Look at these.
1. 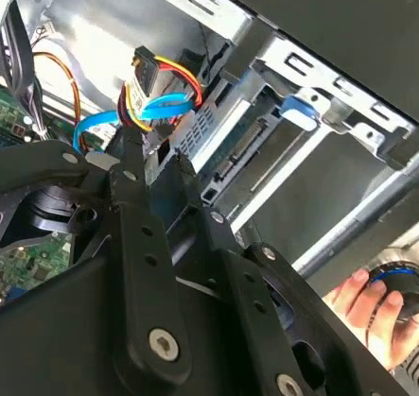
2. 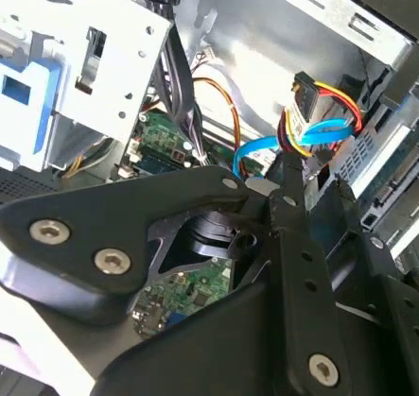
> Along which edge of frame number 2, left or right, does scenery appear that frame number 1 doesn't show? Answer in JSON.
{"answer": "left"}
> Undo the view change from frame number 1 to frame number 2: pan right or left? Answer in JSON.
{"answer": "right"}
